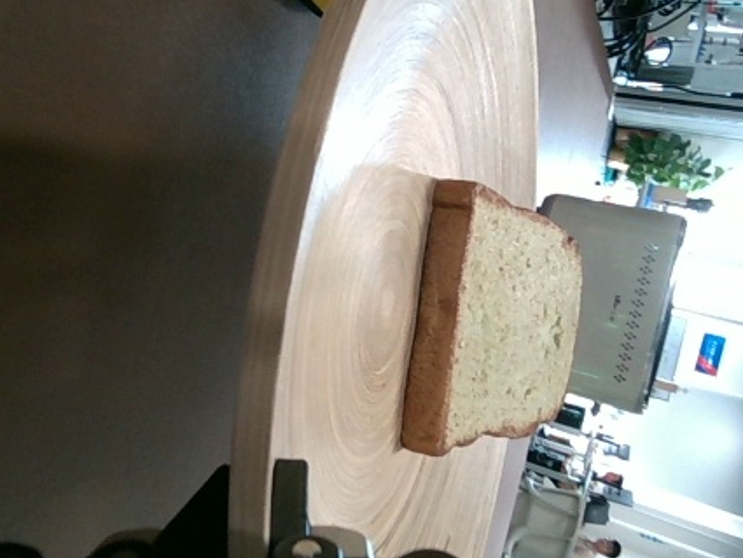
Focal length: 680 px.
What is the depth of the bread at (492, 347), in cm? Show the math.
Real size ~ 10.4 cm
Edge pixels: (479, 438), (513, 204)
Apparent size = sqrt((513 - 479)**2 + (438 - 204)**2) = 236 px
Distance = focal length * real size / apparent size = 680 * 10.4 / 236 = 30.0 cm
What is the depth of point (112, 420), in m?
0.230
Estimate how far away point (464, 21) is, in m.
0.252
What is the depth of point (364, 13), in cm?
14.8
